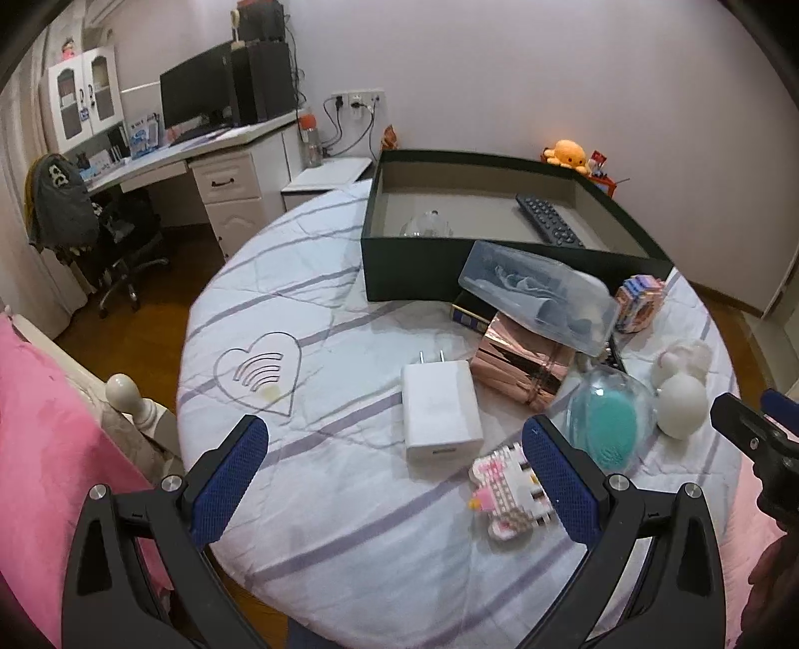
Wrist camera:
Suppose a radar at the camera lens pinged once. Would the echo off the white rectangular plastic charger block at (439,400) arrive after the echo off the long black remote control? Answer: no
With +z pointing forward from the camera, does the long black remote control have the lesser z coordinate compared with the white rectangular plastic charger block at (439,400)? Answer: no
